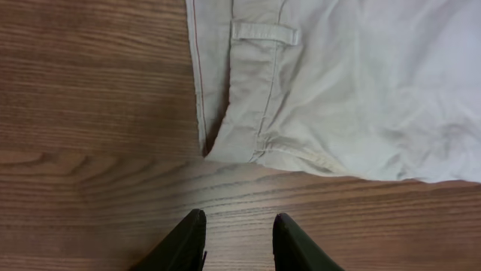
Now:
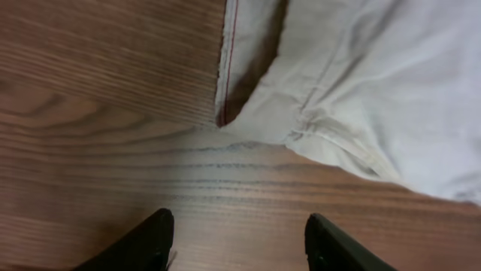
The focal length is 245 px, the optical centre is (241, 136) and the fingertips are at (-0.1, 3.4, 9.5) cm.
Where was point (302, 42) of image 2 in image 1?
[244, 91]
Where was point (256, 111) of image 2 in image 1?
[225, 141]
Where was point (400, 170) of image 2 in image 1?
[343, 164]
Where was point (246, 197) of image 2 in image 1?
[239, 209]
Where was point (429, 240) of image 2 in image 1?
[399, 219]
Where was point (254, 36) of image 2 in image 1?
[216, 92]
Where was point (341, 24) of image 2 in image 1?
[269, 74]
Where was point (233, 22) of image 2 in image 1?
[200, 85]
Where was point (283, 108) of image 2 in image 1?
[244, 135]
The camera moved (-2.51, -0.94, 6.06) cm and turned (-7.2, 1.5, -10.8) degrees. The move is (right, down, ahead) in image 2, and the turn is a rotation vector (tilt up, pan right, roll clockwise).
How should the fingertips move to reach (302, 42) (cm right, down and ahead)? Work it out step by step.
In image 1: (244, 91)
Lens distortion: small
With the camera's turn undone = (244, 91) rotated by (7.2, -1.5, 10.8) degrees = (249, 59)
Shift in x = 249 - 302 = -53 px
Pixels from centre = 249 - 241 = 8 px
Depth = (focal length * move right - pixels from centre * move ahead) / shift = (245 * (-2.51) - 8 * 6.06) / (-53) = (-614.95 - 48.48) / (-53) = -663.43 / (-53) = 12.5 cm
Right of the camera = (x - centre x) * depth / focal length = (302 - 241) * 12.5 / 245 = 3.1 cm
Down from the camera = (y - centre y) * depth / focal length = (42 - 136) * 12.5 / 245 = -4.8 cm
From the fingertips = (right, down, depth) - fingertips = (3.1, -4.8, 12.5) - (-0.1, 3.4, 9.5) = (3.2, -8.2, 3.0) cm
Between the fingers? no
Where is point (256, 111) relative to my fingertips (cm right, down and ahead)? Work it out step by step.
In image 1: (225, 141)
Lens distortion: small
With the camera's turn undone = (225, 141) rotated by (7.2, -1.5, 10.8) degrees = (221, 107)
Shift in x = 221 - 256 = -35 px
Pixels from centre = 221 - 241 = -20 px
Depth = (focal length * move right - pixels from centre * move ahead) / shift = (245 * (-2.51) - (-20) * 6.06) / (-35) = (-614.95 - (-121.2)) / (-35) = -493.75 / (-35) = 14.1 cm
Right of the camera = (x - centre x) * depth / focal length = (256 - 241) * 14.1 / 245 = 0.9 cm
Down from the camera = (y - centre y) * depth / focal length = (111 - 136) * 14.1 / 245 = -1.4 cm
From the fingertips = (right, down, depth) - fingertips = (0.9, -1.4, 14.1) - (-0.1, 3.4, 9.5) = (1.0, -4.8, 4.6) cm
Between the fingers? no
